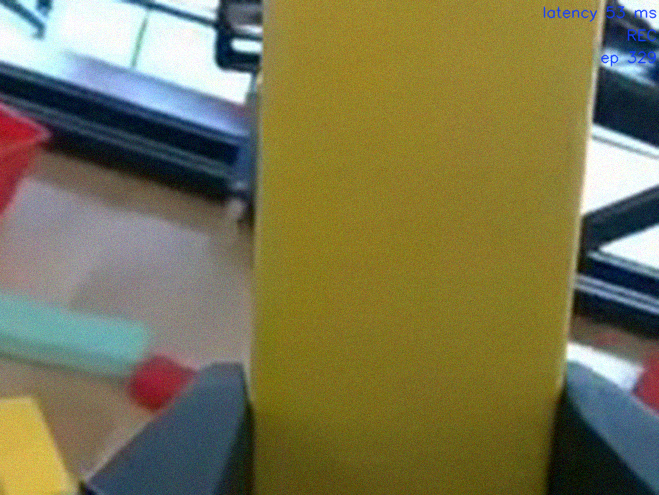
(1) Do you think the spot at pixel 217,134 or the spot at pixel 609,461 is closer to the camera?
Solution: It's the spot at pixel 609,461.
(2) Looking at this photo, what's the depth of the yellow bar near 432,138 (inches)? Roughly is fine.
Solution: Roughly 4 inches.
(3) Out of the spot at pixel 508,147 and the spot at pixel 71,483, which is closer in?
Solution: Looks like the spot at pixel 508,147.
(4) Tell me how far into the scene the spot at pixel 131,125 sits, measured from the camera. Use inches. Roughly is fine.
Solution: 29 inches.
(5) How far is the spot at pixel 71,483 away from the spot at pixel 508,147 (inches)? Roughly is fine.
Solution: That's roughly 15 inches.
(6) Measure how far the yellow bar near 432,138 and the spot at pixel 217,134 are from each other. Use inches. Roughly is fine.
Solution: About 27 inches apart.
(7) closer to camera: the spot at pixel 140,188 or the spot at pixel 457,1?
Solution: The spot at pixel 457,1 is closer.
